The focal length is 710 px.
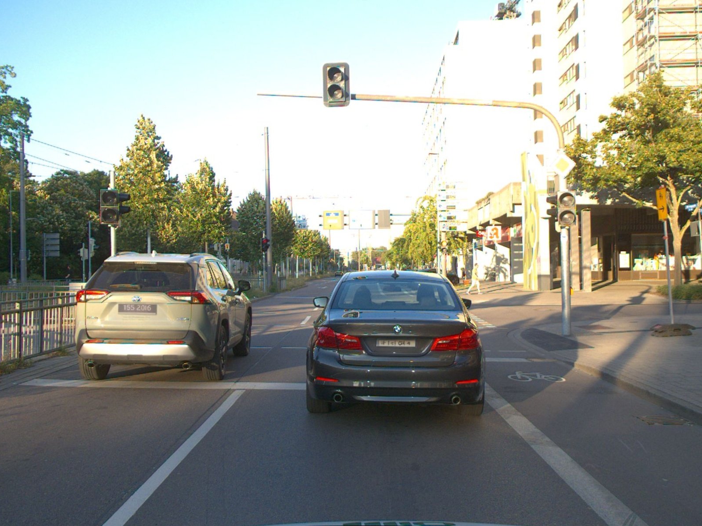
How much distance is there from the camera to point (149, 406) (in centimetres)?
783

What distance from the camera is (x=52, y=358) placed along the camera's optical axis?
1148cm

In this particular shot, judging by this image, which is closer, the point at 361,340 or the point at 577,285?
the point at 361,340

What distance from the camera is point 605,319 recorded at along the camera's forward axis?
19012 millimetres

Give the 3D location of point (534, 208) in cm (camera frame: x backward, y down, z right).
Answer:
(-4199, -308, 1093)

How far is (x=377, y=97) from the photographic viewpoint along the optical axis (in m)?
16.4

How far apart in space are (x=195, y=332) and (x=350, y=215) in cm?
6645

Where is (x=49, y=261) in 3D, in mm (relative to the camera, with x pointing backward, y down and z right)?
(-74907, -107, -31654)

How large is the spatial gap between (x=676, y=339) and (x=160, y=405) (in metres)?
10.1

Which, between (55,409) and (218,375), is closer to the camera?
(55,409)

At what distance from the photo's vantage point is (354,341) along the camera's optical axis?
659cm

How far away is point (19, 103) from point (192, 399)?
73539 mm

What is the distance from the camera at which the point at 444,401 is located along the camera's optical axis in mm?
6332

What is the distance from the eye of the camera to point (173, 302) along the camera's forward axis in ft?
28.2

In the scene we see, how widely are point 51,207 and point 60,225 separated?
4.16 meters

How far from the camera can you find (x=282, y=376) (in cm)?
979

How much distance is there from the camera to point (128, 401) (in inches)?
317

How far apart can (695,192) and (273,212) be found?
28838 millimetres

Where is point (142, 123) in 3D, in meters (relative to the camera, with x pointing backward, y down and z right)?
(-25.94, -4.84, -7.60)

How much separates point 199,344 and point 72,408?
5.32 ft

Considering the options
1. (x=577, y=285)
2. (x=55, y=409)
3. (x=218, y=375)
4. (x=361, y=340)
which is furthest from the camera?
(x=577, y=285)

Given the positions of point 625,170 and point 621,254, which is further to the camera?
point 621,254

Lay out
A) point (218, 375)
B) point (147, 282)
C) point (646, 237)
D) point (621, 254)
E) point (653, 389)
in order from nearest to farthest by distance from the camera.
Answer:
point (653, 389), point (218, 375), point (147, 282), point (621, 254), point (646, 237)
